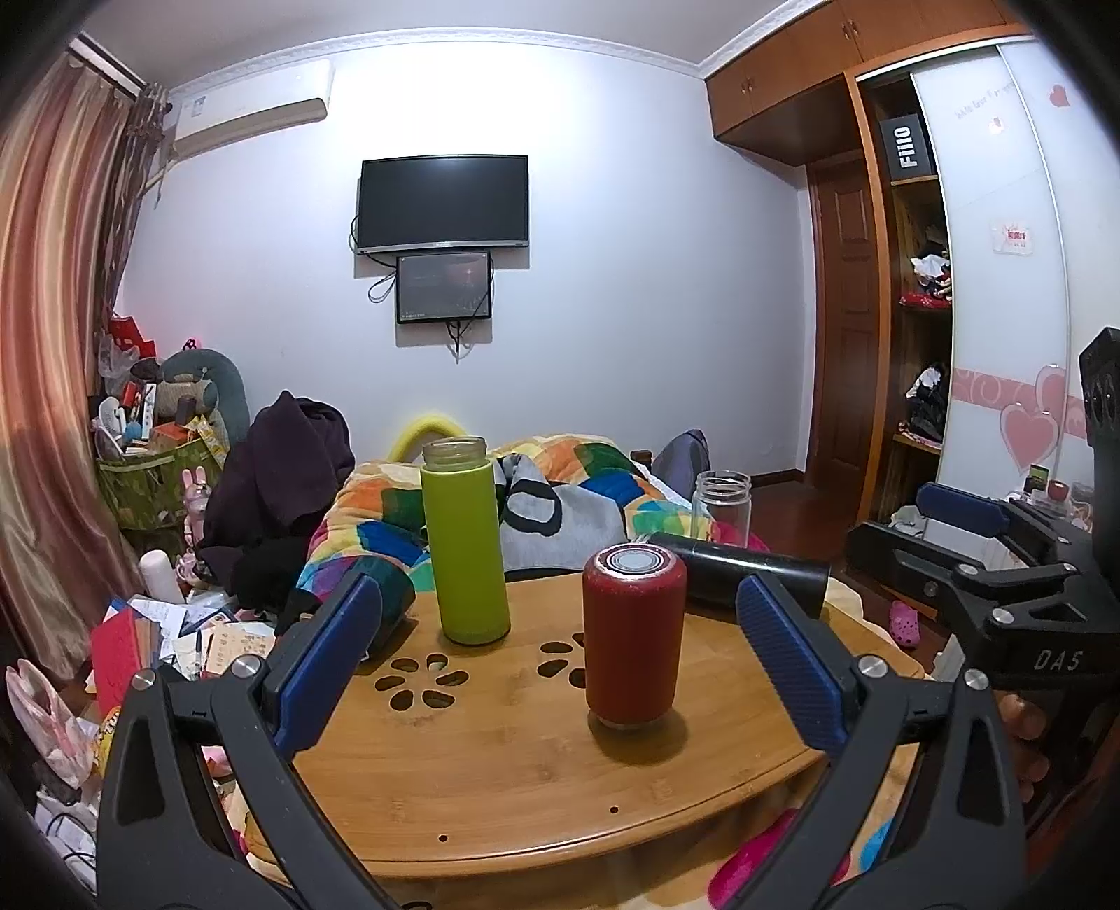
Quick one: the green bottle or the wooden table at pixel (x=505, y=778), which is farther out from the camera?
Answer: The green bottle is the more distant one.
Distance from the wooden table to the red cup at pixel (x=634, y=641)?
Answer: roughly 12.4 cm
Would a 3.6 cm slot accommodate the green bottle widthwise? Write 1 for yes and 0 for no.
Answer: 0
